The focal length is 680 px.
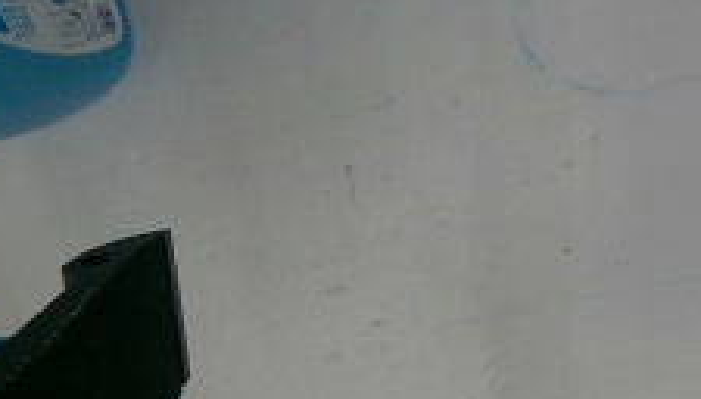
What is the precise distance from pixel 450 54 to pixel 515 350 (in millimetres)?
112

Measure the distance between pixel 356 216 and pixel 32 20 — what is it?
11.5cm

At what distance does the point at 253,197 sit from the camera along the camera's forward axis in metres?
0.24

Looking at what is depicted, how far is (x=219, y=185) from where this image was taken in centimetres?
24.0

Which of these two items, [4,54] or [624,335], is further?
[624,335]

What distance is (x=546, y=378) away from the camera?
0.25 meters

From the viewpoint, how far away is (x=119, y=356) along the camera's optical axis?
0.276ft

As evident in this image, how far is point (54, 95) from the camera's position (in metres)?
0.18

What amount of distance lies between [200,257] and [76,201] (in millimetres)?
47

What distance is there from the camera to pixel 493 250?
0.24 meters

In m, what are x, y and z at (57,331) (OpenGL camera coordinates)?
(-0.030, -0.014, -0.072)

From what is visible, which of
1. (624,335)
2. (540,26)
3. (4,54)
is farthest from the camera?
(624,335)

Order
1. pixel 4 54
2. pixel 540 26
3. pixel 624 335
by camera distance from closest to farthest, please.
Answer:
pixel 4 54
pixel 540 26
pixel 624 335

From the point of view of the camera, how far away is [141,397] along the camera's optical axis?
8.9 centimetres

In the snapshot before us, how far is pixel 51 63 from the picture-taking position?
0.577 feet

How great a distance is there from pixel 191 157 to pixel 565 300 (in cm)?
14.3

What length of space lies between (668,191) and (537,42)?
0.07m

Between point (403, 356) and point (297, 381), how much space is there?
4.2 cm

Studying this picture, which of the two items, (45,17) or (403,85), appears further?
(403,85)

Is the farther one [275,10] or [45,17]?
[275,10]

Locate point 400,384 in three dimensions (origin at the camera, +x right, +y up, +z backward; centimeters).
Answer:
(2.0, -7.1, -25.8)

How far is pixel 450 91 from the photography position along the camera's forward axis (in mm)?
224

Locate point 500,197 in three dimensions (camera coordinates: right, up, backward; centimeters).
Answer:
(5.3, 0.1, -23.3)
